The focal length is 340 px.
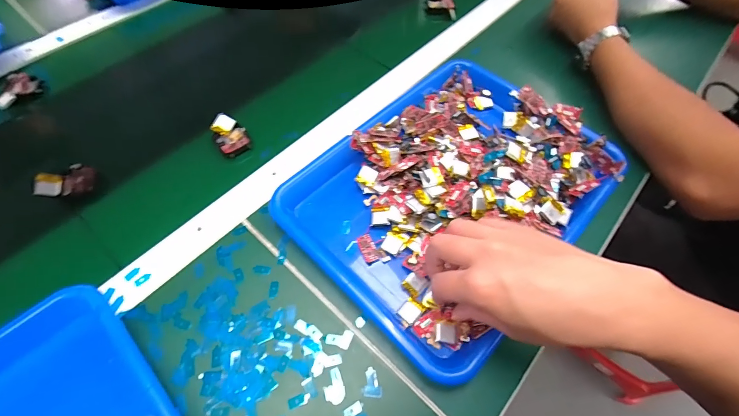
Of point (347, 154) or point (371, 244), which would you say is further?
point (347, 154)

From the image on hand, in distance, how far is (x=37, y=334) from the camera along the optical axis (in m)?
0.28

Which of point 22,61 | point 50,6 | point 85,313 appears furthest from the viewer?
point 50,6

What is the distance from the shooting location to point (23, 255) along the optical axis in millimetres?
358

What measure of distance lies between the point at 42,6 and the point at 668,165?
102.9 centimetres

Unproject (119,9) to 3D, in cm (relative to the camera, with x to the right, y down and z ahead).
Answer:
(-39.3, -31.2, 53.2)

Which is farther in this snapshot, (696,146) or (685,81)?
(685,81)

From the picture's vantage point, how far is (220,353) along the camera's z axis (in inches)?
11.63

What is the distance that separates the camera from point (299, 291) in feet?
1.06

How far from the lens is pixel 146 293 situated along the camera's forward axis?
1.053ft

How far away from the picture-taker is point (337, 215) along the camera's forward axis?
367mm

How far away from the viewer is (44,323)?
11.06 inches

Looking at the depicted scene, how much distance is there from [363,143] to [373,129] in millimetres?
27

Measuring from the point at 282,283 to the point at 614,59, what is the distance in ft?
1.56

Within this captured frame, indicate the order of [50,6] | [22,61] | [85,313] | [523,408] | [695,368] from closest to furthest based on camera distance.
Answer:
[695,368], [85,313], [22,61], [50,6], [523,408]

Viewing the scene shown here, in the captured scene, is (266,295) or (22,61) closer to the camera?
(266,295)

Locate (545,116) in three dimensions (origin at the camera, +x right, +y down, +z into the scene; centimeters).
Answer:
(20.6, -10.7, 39.8)

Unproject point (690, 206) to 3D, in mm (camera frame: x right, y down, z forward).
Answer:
(357, -1, 378)

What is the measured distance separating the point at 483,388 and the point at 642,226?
0.50 meters

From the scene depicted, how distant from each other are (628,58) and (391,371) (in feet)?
1.47

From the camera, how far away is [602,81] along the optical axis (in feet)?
1.46

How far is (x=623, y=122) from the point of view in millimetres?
422

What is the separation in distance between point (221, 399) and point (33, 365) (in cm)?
15.8
